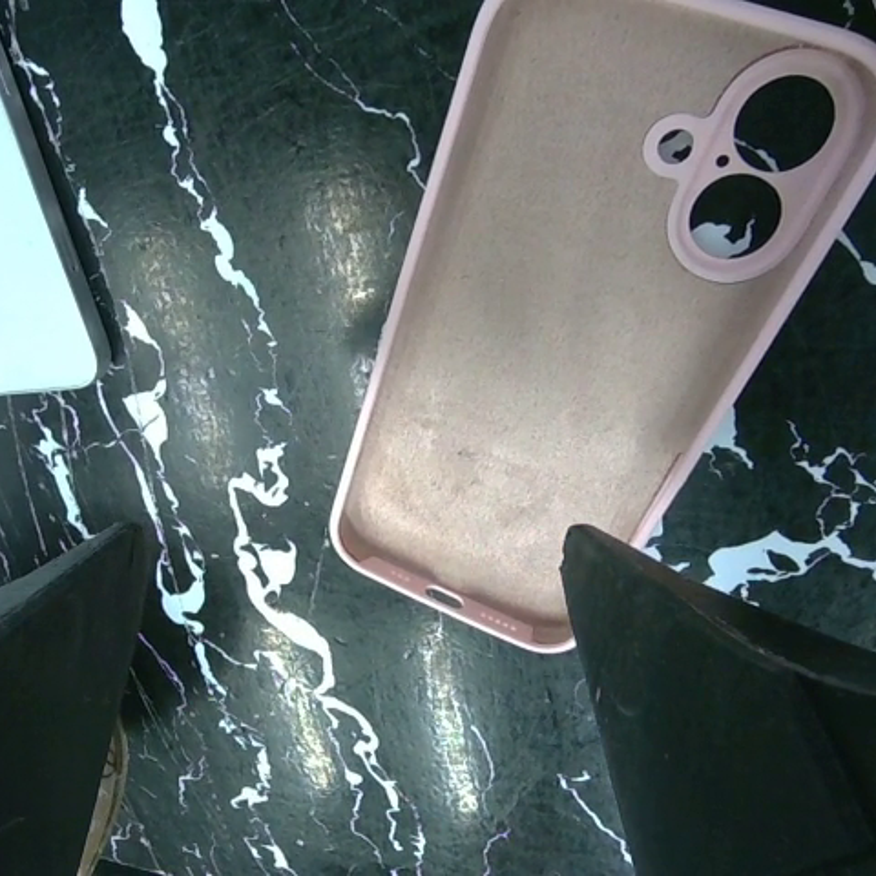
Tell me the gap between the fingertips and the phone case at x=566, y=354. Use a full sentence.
Measured from the fingertips, the phone case at x=566, y=354 is 6.5 cm away.

